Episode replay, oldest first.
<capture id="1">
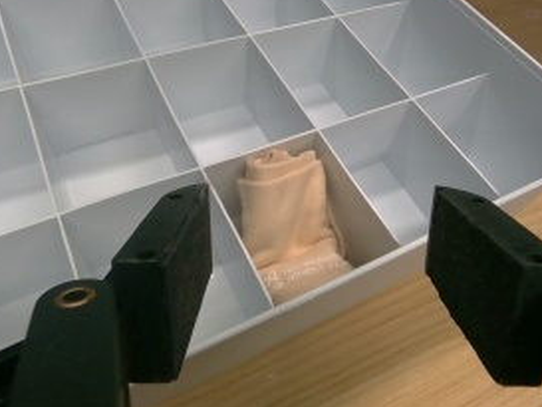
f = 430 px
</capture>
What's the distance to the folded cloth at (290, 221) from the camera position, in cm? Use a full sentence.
The photo places the folded cloth at (290, 221) at a depth of 20.3 centimeters.

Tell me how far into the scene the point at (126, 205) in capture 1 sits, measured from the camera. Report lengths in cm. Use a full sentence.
The point at (126, 205) in capture 1 sits 18.9 centimeters from the camera.

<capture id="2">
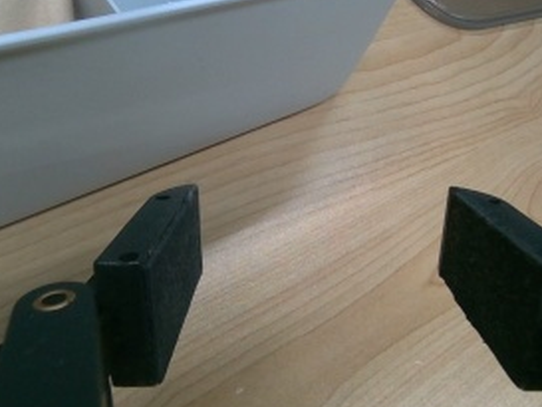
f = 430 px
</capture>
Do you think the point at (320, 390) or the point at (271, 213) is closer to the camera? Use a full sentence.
Comparing the point at (320, 390) with the point at (271, 213), the nearer to the camera is the point at (320, 390).

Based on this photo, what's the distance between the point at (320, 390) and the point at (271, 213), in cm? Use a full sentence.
As the crow flies, the point at (320, 390) to the point at (271, 213) is 6.7 centimeters.

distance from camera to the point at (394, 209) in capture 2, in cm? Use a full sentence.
Looking through the camera, the point at (394, 209) in capture 2 is about 19.1 centimeters away.

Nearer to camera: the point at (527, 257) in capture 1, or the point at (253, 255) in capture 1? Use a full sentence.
Comparing the point at (527, 257) in capture 1 and the point at (253, 255) in capture 1, the smaller distance from the camera belongs to the point at (527, 257) in capture 1.

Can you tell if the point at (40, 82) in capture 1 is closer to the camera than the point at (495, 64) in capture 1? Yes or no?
Yes

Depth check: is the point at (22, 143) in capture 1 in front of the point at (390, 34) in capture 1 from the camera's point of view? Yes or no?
Yes

